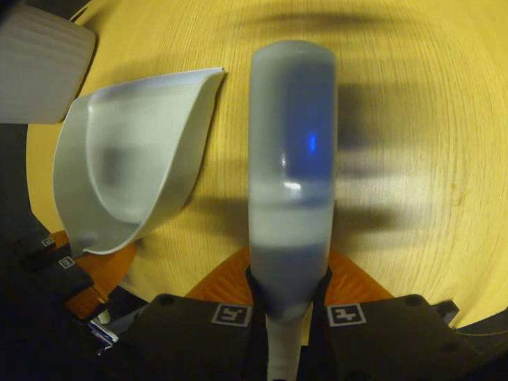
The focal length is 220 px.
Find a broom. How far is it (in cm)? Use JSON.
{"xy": [291, 169], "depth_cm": 8.4}
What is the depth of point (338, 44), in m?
0.123
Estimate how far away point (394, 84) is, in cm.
11.9
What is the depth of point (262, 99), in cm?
8.5
